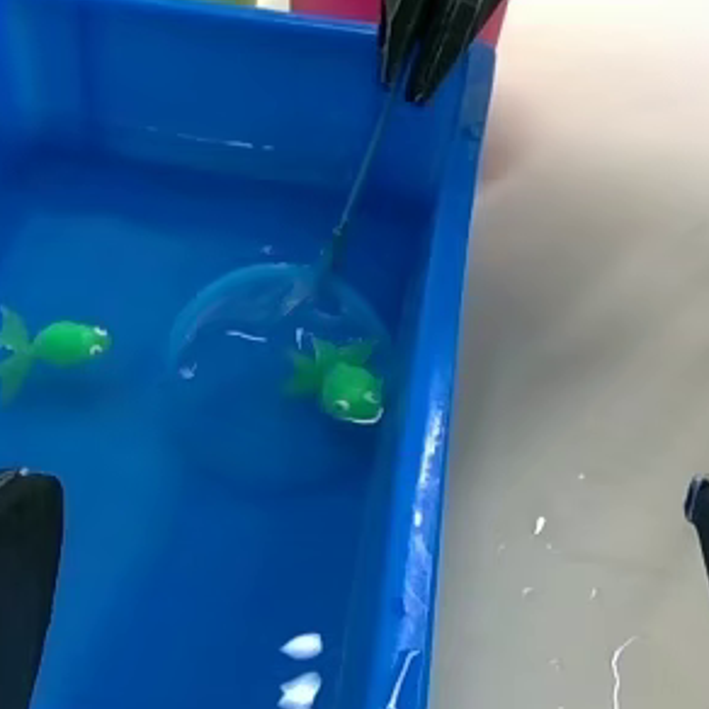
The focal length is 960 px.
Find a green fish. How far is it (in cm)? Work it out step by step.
Position in the image: (338, 377)
Edge pixels: (293, 377), (382, 385)
Size in the image = √((382 − 293)² + (385 − 377)²) = 89 px
Actual size ≈ 2.9 cm
Depth = focal length × actual size ÷ size in the image = 960 × 2.9 ÷ 89 = 31.3 cm
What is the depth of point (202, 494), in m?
0.27
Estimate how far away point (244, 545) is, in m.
0.26
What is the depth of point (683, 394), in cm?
33.5
